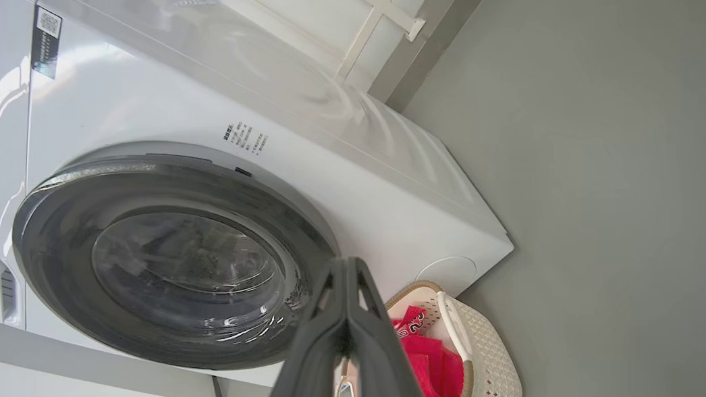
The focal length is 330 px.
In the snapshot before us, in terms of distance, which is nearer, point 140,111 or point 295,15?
point 140,111

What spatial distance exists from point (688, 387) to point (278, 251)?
1.659 feet

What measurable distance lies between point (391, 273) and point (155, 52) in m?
0.438

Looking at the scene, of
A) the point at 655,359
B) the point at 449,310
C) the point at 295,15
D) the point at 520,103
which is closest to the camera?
the point at 655,359

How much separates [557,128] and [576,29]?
21.0 cm

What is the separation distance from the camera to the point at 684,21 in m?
0.488

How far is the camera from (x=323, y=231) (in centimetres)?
46.1

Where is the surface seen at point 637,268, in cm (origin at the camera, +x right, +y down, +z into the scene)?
(34.7, 8.5, 40.9)

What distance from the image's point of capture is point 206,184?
1.233 feet

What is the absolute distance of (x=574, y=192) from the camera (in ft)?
1.740

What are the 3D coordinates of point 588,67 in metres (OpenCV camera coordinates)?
(0.400, -0.221, 0.610)

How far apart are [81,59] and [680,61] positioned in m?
0.733

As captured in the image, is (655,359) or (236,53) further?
(236,53)

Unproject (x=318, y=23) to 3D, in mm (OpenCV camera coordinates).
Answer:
(-126, -616, 1259)

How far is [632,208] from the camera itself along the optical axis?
44.5 cm

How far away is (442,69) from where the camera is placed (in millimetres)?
1120

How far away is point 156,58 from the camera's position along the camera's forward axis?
1.187 ft

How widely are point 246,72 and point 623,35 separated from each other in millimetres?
594

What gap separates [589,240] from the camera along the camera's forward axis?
47.7cm

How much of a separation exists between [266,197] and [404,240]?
8.89 inches

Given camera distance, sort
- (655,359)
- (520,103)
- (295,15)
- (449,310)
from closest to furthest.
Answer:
(655,359) < (449,310) < (520,103) < (295,15)

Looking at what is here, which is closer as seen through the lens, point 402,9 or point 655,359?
point 655,359

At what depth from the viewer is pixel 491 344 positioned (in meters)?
0.449
